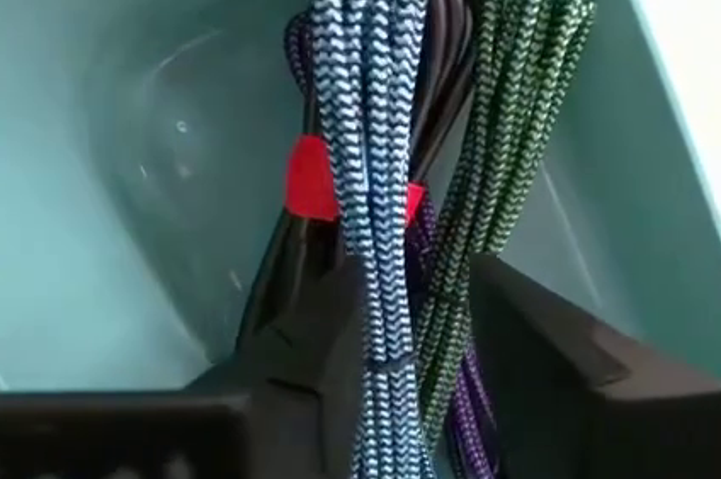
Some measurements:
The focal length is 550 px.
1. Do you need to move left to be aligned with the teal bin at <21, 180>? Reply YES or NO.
YES
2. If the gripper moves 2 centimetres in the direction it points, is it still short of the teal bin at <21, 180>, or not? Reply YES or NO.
YES
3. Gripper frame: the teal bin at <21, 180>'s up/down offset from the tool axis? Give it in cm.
up: 0.3 centimetres
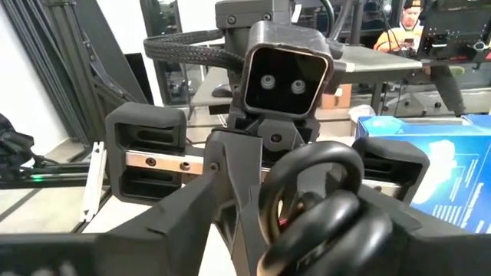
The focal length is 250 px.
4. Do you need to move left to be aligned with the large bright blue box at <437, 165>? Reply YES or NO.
NO
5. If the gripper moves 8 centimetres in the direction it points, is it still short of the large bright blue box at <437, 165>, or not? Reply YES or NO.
YES
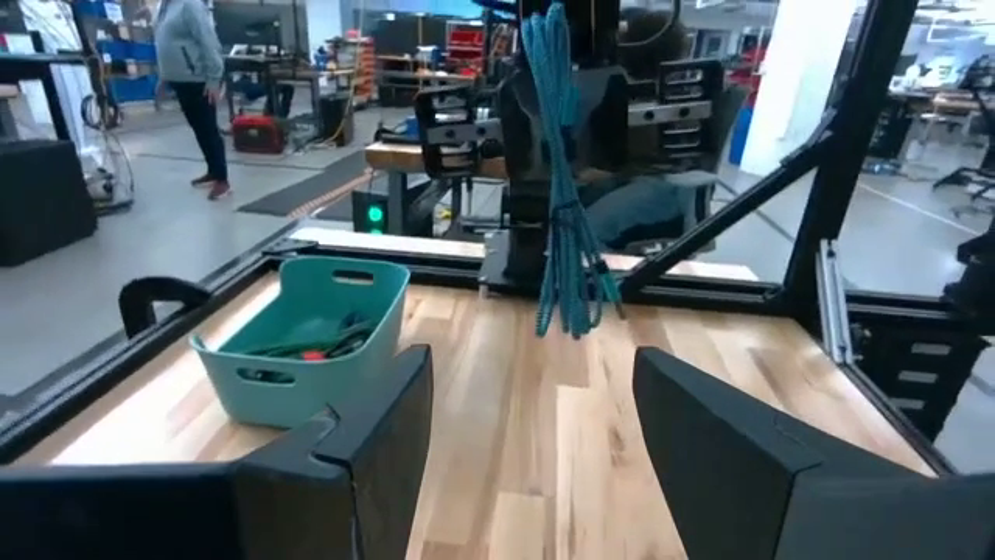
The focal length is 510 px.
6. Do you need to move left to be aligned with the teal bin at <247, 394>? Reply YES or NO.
YES
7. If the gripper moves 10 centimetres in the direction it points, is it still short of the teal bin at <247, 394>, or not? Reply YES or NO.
YES
